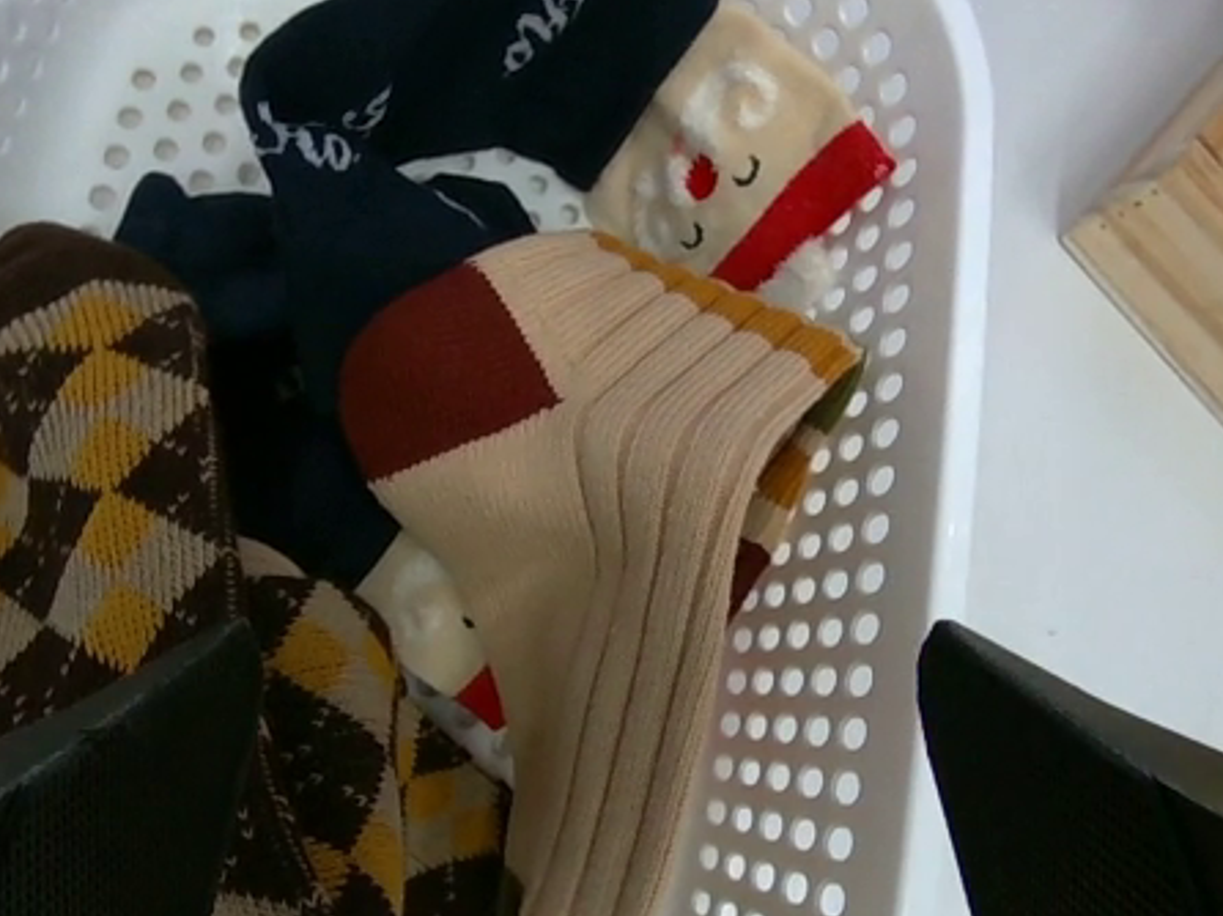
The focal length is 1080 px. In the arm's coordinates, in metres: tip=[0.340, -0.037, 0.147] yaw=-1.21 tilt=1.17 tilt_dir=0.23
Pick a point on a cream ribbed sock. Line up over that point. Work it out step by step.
Cream ribbed sock: at (610, 604)
Going straight down, the gripper lands at: (450, 729)
Gap right in the picture ~ 0.020 m
Gap up in the picture ~ 0.020 m
Picture right, in the arm's axes = (cos(yaw), sin(yaw)) = (cos(-1.21), sin(-1.21)) = (0.353, -0.936)
Picture up, in the arm's axes = (-sin(yaw), cos(yaw)) = (0.936, 0.353)
Move = gap right * picture right + gap up * picture up = 0.020 * (0.353, -0.936) + 0.020 * (0.936, 0.353) = (0.026, -0.012) m
Goal = tip + move = (0.340, -0.037) + (0.026, -0.012) = (0.366, -0.049) m
Length of the move = sqrt(0.026**2 + (-0.012)**2) = 0.029 m
Lined up before moving (within 0.02 m)? 0.029 >= 0.02, so no
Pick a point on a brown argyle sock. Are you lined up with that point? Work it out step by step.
Brown argyle sock: at (34, 519)
Going straight down, the gripper lands at: (450, 729)
Gap right in the picture ~ -0.084 m
Gap up in the picture ~ 0.030 m
Picture right, in the arm's axes = (cos(yaw), sin(yaw)) = (cos(-1.21), sin(-1.21)) = (0.353, -0.936)
Picture up, in the arm's axes = (-sin(yaw), cos(yaw)) = (0.936, 0.353)
Move = gap right * picture right + gap up * picture up = -0.084 * (0.353, -0.936) + 0.030 * (0.936, 0.353) = (-0.002, 0.089) m
Goal = tip + move = (0.340, -0.037) + (-0.002, 0.089) = (0.338, 0.052) m
Length of the move = sqrt((-0.002)**2 + 0.089**2) = 0.089 m
Lined up (within 0.02 m)? 0.089 >= 0.02, so no
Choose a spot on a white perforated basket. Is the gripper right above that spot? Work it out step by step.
White perforated basket: at (895, 272)
Going straight down, the gripper lands at: (450, 729)
Gap right in the picture ~ 0.095 m
Gap up in the picture ~ 0.106 m
Picture right, in the arm's axes = (cos(yaw), sin(yaw)) = (cos(-1.21), sin(-1.21)) = (0.353, -0.936)
Picture up, in the arm's axes = (-sin(yaw), cos(yaw)) = (0.936, 0.353)
Move = gap right * picture right + gap up * picture up = 0.095 * (0.353, -0.936) + 0.106 * (0.936, 0.353) = (0.133, -0.052) m
Goal = tip + move = (0.340, -0.037) + (0.133, -0.052) = (0.473, -0.089) m
Length of the move = sqrt(0.133**2 + (-0.052)**2) = 0.143 m
Lined up (within 0.02 m)? 0.143 >= 0.02, so no
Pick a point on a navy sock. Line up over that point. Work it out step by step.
Navy sock: at (475, 53)
Going straight down, the gripper lands at: (450, 729)
Gap right in the picture ~ -0.008 m, ignoring height (the point only appears right of the landing spot because of the viewpoint)
Gap up in the picture ~ 0.148 m
Picture right, in the arm's axes = (cos(yaw), sin(yaw)) = (cos(-1.21), sin(-1.21)) = (0.353, -0.936)
Picture up, in the arm's axes = (-sin(yaw), cos(yaw)) = (0.936, 0.353)
Move = gap right * picture right + gap up * picture up = -0.008 * (0.353, -0.936) + 0.148 * (0.936, 0.353) = (0.136, 0.060) m
Goal = tip + move = (0.340, -0.037) + (0.136, 0.060) = (0.476, 0.023) m
Length of the move = sqrt(0.136**2 + 0.060**2) = 0.149 m
Lined up before moving (within 0.02 m)? 0.149 >= 0.02, so no
